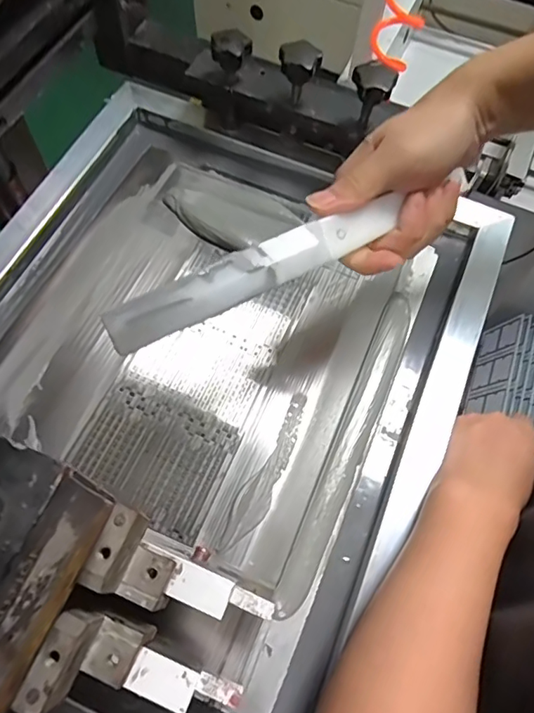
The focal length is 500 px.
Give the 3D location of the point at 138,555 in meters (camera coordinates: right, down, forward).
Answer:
(-0.062, 0.095, 0.241)

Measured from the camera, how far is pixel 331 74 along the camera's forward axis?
1520mm

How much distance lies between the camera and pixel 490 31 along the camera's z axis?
102.9 centimetres

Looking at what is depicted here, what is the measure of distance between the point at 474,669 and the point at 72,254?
1.442 feet

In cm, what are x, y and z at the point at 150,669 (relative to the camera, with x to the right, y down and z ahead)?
(-5.5, 14.9, 24.0)

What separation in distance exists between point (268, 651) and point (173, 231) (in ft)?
1.166

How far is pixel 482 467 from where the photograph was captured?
349 millimetres

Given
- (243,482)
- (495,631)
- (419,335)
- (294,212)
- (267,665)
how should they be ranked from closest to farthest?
(495,631) < (267,665) < (243,482) < (419,335) < (294,212)

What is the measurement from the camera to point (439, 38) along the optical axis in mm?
1086

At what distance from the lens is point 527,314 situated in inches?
40.80

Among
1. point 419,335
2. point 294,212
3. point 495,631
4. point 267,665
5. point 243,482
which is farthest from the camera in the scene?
point 294,212

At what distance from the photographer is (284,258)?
11.51 inches

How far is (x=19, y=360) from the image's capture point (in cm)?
41.5

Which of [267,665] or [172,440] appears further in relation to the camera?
[172,440]

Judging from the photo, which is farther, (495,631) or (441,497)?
(441,497)

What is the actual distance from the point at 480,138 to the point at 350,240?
11.0 centimetres

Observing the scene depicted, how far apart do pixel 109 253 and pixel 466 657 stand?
1.355 ft

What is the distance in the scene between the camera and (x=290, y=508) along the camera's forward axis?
376 mm

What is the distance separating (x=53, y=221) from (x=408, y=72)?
1.030 m

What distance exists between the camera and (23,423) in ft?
1.294

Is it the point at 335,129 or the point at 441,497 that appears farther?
the point at 335,129

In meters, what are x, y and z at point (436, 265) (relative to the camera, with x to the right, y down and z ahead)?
(0.160, -0.086, 0.475)

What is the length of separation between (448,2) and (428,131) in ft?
3.201
